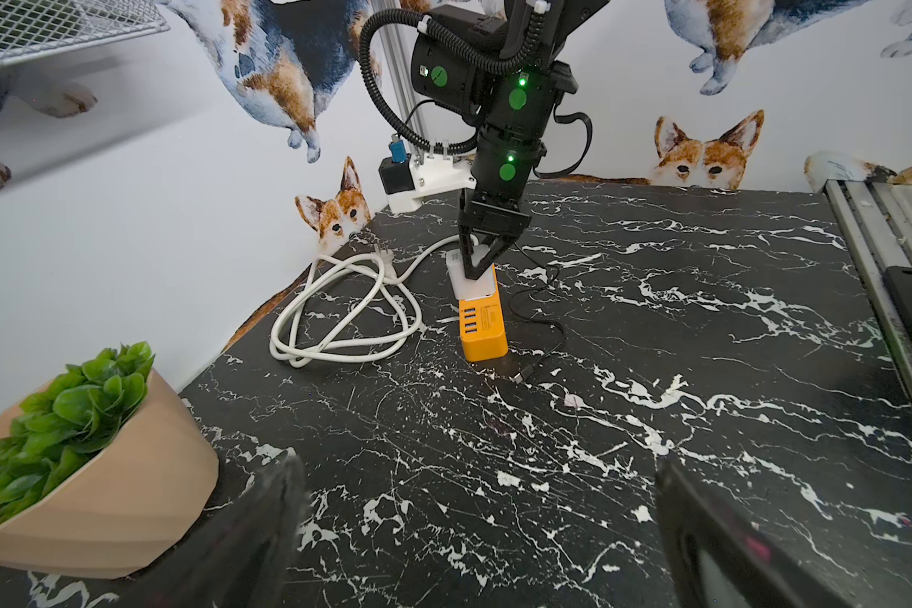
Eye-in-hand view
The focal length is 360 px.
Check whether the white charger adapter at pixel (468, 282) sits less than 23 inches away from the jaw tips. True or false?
true
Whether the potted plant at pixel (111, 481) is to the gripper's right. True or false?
false
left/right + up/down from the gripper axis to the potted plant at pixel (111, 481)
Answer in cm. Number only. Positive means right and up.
-25.6, -14.6
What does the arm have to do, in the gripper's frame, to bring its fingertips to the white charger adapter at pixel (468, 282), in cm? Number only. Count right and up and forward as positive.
-1.4, -10.8, 30.6
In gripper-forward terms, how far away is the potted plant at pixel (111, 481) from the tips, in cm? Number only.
10.2
